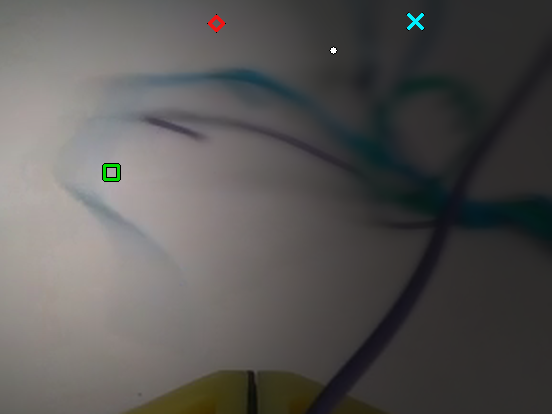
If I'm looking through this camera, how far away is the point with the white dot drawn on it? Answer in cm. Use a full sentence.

Relative to the camera, the point with the white dot drawn on it sits at a depth of 26.3 centimeters.

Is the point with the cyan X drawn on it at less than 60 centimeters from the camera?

Yep

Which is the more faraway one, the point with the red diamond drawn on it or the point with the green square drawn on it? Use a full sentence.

Between the point with the red diamond drawn on it and the point with the green square drawn on it, the one lying at greater depth is the point with the red diamond drawn on it.

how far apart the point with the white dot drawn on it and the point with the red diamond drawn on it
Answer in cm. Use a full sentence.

Taking depth into account, the point with the white dot drawn on it and the point with the red diamond drawn on it are 4.3 centimeters apart.

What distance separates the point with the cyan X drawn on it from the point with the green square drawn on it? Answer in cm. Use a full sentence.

Measured in 3D, the distance from the point with the cyan X drawn on it to the point with the green square drawn on it is 13.8 centimeters.

